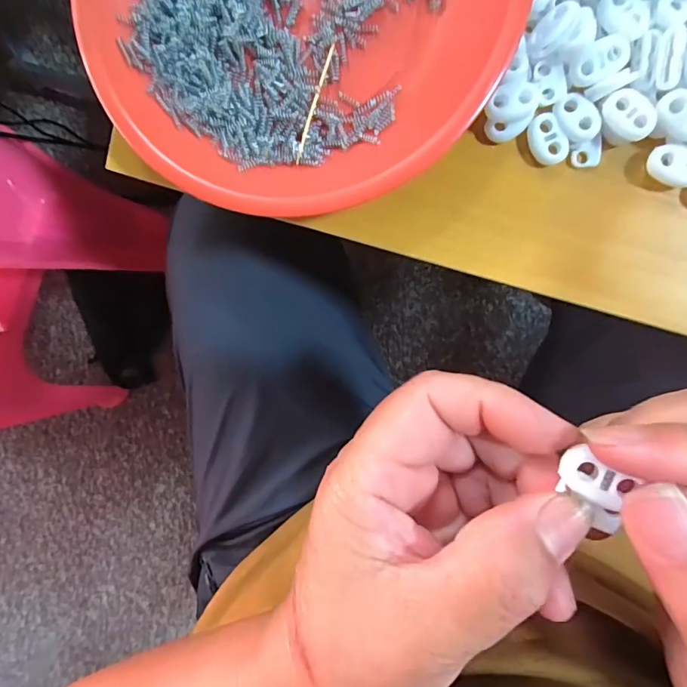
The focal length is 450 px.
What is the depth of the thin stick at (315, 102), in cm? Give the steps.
Edges: (333, 40), (295, 165)
Actual span ≈ 6.1 cm
Apparent span = √((333 - 295)² + (165 - 40)²) = 131 px
Distance from the camera = focal length × actual span / apparent span = 450 × 6.1 / 131 = 21.0 cm
